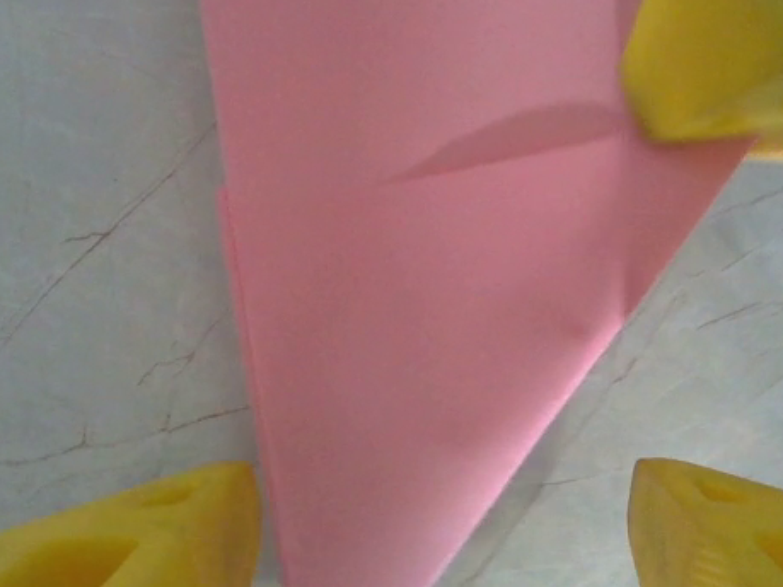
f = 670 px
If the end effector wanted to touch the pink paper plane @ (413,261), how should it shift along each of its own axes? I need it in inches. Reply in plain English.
The arm brings its fingertips to the pink paper plane @ (413,261) by translating the gripper 0.2 inches left, 0.5 inches up and 1.8 inches forward.
